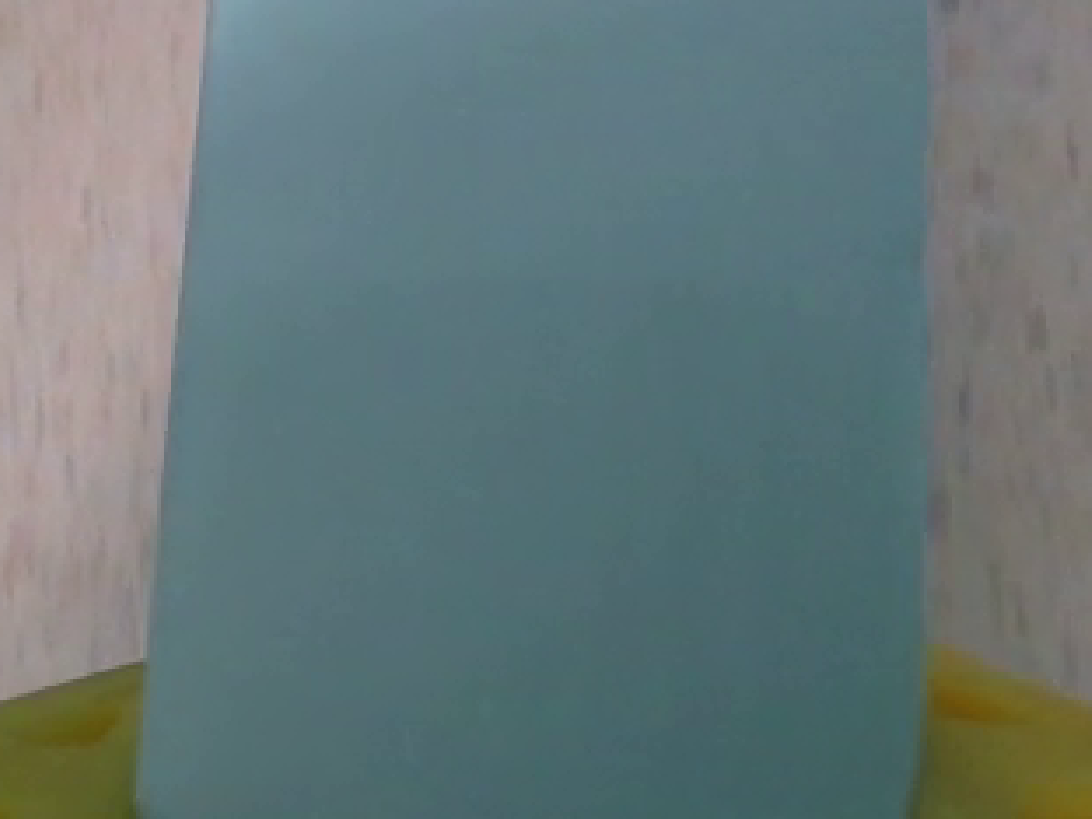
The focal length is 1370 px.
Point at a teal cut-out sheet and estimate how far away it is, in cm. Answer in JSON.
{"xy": [537, 680], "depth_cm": 7.2}
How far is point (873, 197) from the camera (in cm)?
7.5
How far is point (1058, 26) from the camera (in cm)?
19.5
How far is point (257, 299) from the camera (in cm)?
7.7
